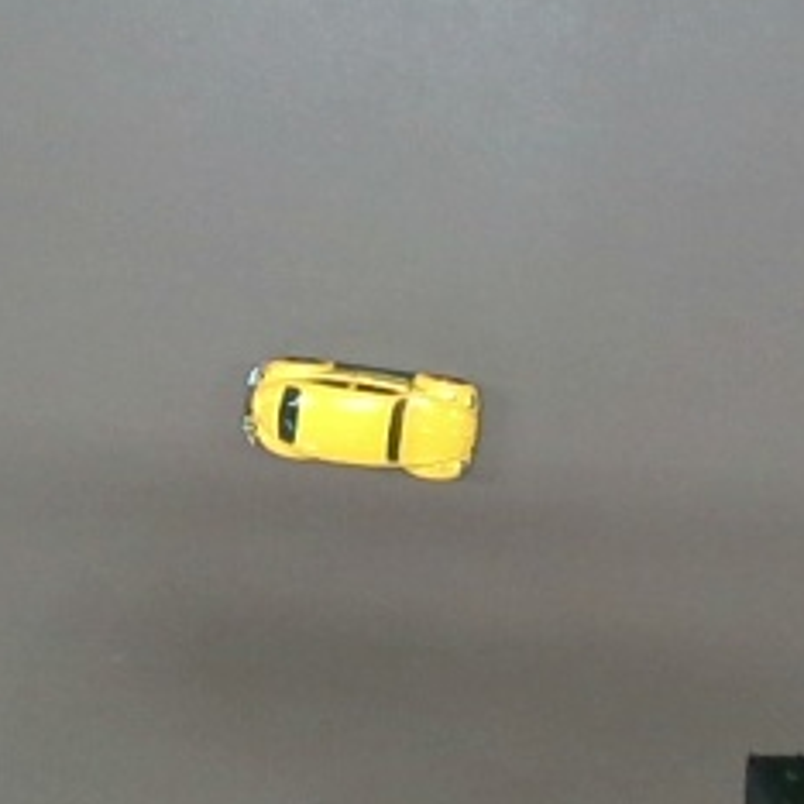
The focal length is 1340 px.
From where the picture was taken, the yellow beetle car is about 60.7 centimeters away.
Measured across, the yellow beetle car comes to 4.6 centimeters.
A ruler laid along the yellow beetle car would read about 10.7 centimeters.
